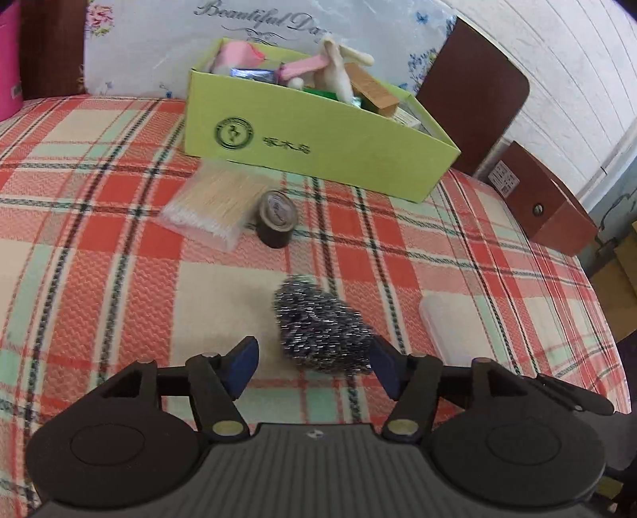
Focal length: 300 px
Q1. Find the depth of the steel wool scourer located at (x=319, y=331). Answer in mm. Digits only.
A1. 147

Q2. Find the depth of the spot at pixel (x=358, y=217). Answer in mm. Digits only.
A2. 287

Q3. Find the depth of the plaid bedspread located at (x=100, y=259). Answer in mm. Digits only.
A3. 167

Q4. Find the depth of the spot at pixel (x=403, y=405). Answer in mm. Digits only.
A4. 70

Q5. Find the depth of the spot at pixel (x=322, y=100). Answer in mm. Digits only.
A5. 223

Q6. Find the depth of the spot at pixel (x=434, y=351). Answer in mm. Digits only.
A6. 227

